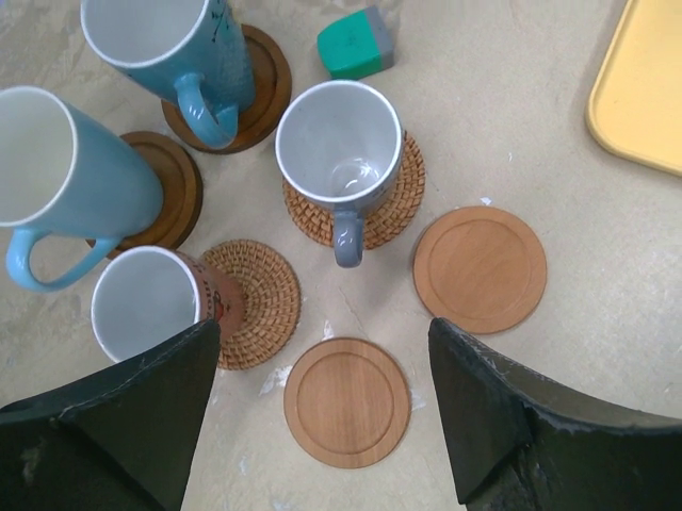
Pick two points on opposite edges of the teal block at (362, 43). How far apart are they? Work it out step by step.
Actual size ≈ 5.5 cm
Opposite edges: (321, 61), (390, 32)
Size in the image = √((390 - 321)² + (61 - 32)²) = 75 px
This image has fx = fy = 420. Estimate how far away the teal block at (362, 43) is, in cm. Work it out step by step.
Depth = focal length · actual size / size in the image = 420 · 5.5 / 75 = 30.8 cm
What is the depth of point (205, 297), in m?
0.227
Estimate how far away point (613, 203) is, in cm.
28.5
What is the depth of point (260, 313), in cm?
31.0
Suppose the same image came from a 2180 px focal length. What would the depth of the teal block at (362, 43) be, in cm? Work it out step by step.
Depth = focal length · actual size / size in the image = 2180 · 5.5 / 75 = 159.9 cm
